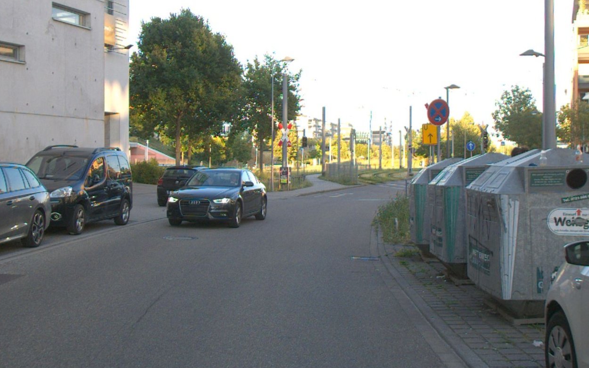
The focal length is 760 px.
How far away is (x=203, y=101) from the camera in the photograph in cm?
5010

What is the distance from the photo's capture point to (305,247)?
14473mm

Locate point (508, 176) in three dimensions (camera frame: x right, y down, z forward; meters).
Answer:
(2.09, -0.08, 7.53)

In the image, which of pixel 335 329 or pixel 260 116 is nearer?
pixel 335 329

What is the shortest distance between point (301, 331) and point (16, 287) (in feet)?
13.2

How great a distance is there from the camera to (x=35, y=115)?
76.0 ft

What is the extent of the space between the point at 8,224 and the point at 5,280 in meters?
2.61

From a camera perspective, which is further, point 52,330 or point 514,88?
point 514,88

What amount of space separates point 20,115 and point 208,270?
13858mm

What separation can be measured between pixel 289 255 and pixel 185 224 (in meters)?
6.56

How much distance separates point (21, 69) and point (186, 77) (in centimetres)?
2531

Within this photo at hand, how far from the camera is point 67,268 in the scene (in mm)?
10857

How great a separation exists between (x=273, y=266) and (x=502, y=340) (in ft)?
18.0

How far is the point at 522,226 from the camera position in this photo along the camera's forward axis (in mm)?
7272

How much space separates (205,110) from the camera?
50.7m

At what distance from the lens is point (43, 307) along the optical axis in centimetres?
781

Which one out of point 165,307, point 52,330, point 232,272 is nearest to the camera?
point 52,330

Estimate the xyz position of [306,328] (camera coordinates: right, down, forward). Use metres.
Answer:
(0.11, 1.28, 7.15)

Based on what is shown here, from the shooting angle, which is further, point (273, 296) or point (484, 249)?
point (273, 296)

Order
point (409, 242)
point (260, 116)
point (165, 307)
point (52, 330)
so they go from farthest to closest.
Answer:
point (260, 116), point (409, 242), point (165, 307), point (52, 330)

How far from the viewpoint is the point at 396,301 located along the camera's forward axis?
8780 millimetres

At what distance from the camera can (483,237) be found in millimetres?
8121

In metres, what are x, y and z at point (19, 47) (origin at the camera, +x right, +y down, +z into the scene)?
(-8.41, -3.97, 22.77)
